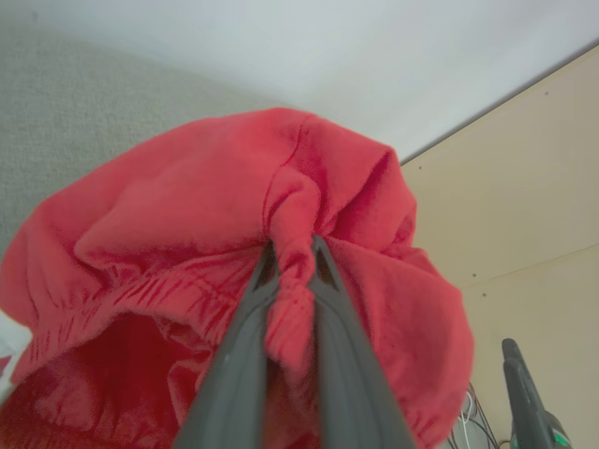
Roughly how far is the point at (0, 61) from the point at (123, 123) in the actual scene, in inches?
Around 3.3in, point to point.

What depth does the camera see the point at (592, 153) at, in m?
That's 0.644m.

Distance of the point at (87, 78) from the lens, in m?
Depth: 0.233m.

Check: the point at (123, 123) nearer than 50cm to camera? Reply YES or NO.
YES.

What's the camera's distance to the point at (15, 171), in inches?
About 6.9in from the camera.

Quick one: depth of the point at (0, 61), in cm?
It's roughly 19.4cm from the lens.

